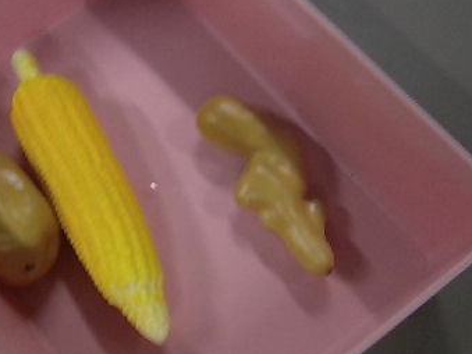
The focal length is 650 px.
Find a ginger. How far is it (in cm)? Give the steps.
Pixel: (269, 188)
Opposite edges: (227, 96), (318, 273)
Size in the image = sqrt((318 - 227)^2 + (273 - 96)^2) = 199 px
Real size: about 12.5 cm
Depth = focal length * real size / size in the image = 650 * 12.5 / 199 = 40.8 cm
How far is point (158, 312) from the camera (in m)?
0.364
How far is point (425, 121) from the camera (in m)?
0.330
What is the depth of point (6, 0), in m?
0.421
